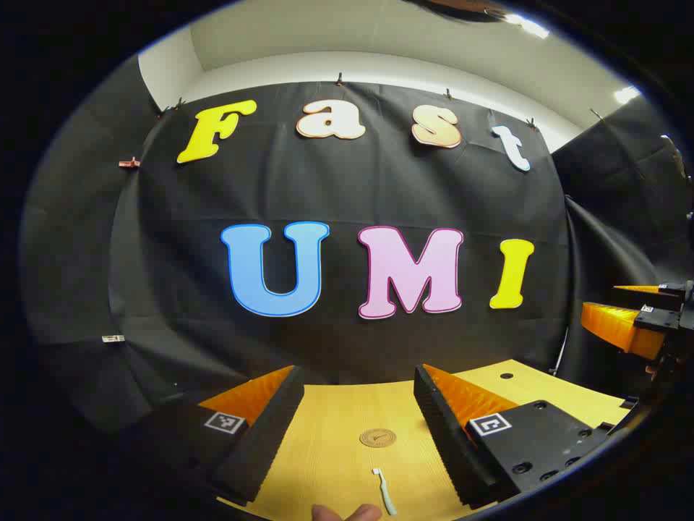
<question>Let me know how far beyond the round coaster @ 377,437 the surface at 253,137 sits along the viewing direction. In cm, please.</question>
<answer>About 25.2 cm.</answer>
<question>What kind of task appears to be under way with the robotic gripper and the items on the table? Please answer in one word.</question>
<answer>Manipulation</answer>
<question>How far off is the surface at 400,158 from whoever took this picture in cm?</question>
<answer>About 69.1 cm.</answer>
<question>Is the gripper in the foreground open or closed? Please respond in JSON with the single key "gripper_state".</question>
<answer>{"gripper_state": "open"}</answer>
<question>Estimate the real-world distance between the surface at 539,193 and the round coaster @ 377,437. In cm, please.</question>
<answer>About 115.3 cm.</answer>
<question>What's the z-distance of the surface at 314,425 from the camera in cm?</question>
<answer>About 48.9 cm.</answer>
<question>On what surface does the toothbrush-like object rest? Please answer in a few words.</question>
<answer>On the wooden tabletop</answer>
